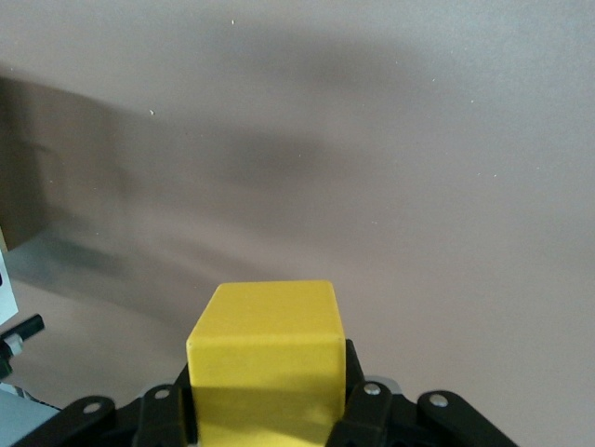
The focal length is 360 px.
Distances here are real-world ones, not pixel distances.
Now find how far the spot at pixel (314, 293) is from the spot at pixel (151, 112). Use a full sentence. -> The spot at pixel (151, 112) and the spot at pixel (314, 293) are 15.6 in apart.
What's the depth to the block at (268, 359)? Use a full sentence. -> The block at (268, 359) is at a depth of 4.5 in.
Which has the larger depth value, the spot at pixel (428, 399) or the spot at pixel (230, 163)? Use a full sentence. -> From the camera's viewpoint, the farther of the spot at pixel (428, 399) and the spot at pixel (230, 163) is the spot at pixel (230, 163).
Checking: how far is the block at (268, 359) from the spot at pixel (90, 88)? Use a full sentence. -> The direct distance between the block at (268, 359) and the spot at pixel (90, 88) works out to 19.0 in.
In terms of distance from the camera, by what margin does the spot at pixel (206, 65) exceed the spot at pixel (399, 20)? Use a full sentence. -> The distance from the camera to the spot at pixel (206, 65) exceeds that to the spot at pixel (399, 20) by 2.7 in.
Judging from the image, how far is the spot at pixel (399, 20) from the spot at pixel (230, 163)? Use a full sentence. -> The spot at pixel (230, 163) lies at a distance from the spot at pixel (399, 20) of about 9.6 in.
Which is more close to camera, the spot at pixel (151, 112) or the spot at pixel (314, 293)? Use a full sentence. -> In the comparison between the spot at pixel (151, 112) and the spot at pixel (314, 293), the closer to the camera is the spot at pixel (314, 293).
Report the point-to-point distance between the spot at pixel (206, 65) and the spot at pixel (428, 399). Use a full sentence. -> Taking depth into account, the spot at pixel (206, 65) and the spot at pixel (428, 399) are 15.9 in apart.
